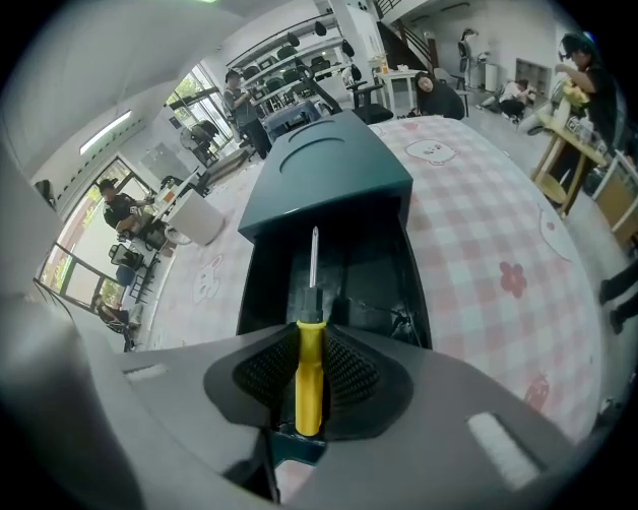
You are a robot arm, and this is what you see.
the camera and the open container at (263,279) less than 6 cm apart?
=> nope
What's the distance from my viewpoint to the point at (320,356)? Reply in plain English.
=> Maybe 9.1 cm.
Quick one: depth of the point at (201,137)? Reply in plain English.
=> It's about 362.2 cm away.
In terms of distance from the camera, by what margin does the point at (186,175) exceed the point at (262,342)? Reply in plain English.
=> Just about 319.5 cm.
